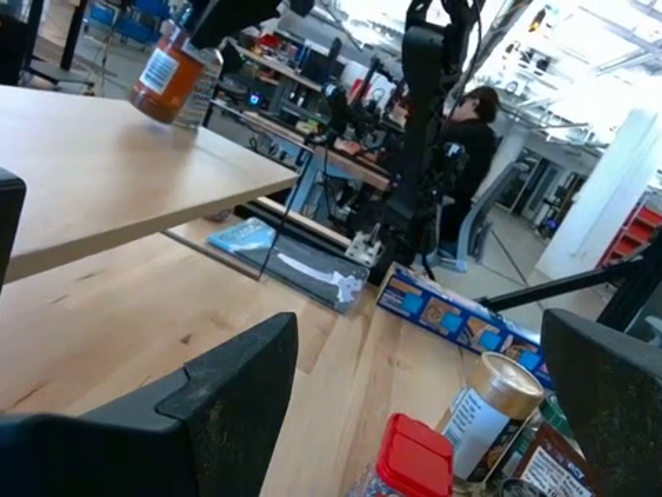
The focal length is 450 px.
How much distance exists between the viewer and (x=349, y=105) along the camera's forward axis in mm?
2458

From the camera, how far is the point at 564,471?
26.8cm

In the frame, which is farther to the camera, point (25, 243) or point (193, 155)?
point (193, 155)

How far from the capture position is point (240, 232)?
68.4cm

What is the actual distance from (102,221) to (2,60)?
153.14 inches

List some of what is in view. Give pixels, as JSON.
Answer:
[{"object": "person", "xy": [473, 124]}]

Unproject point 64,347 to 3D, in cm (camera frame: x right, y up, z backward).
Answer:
(-19.8, -7.4, -35.2)

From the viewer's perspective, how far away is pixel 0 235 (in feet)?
0.533

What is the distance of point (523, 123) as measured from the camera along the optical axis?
14.401 ft

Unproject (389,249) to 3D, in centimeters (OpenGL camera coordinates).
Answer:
(9.9, -0.1, -74.0)

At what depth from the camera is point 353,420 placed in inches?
16.02

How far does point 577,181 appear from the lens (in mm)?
4225

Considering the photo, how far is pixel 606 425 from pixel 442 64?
0.553 m

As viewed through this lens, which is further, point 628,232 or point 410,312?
point 628,232

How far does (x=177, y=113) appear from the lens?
459mm

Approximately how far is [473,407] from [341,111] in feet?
7.403

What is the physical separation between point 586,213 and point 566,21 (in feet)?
6.052

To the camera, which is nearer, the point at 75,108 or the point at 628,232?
the point at 75,108
